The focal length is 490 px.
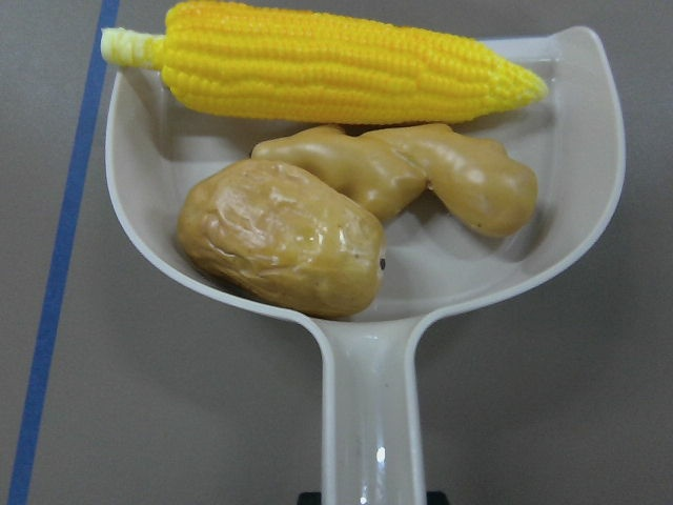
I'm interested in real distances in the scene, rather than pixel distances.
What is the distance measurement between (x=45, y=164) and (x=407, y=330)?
0.739ft

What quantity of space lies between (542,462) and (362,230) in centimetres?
15.4

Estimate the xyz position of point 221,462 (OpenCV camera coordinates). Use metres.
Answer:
(-0.059, 0.105, 0.249)

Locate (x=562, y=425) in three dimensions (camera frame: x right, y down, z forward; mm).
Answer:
(114, 86, 247)

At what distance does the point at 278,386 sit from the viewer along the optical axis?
25.3cm

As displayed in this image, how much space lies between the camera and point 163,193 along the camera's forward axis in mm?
242

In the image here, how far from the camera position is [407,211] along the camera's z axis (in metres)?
0.247

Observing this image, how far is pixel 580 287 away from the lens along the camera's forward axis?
0.257 meters

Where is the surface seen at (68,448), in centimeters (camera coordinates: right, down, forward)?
(-13.8, 10.0, 25.2)

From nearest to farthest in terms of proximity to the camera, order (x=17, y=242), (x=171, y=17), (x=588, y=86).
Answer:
(x=171, y=17) < (x=588, y=86) < (x=17, y=242)

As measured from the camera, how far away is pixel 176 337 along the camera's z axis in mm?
258

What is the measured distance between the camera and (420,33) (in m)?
0.225

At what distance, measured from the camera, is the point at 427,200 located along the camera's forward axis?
0.246 metres

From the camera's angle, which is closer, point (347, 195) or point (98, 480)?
point (347, 195)

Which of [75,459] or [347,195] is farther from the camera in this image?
[75,459]

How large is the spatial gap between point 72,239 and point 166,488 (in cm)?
14.1

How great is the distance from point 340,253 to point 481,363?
0.359 feet

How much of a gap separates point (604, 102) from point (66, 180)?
11.11 inches

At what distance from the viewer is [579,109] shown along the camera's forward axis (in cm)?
24.4

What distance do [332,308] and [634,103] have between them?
0.682 feet

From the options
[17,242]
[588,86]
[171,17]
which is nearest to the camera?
[171,17]

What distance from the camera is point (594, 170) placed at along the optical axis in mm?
228

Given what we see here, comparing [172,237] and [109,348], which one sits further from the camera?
[109,348]
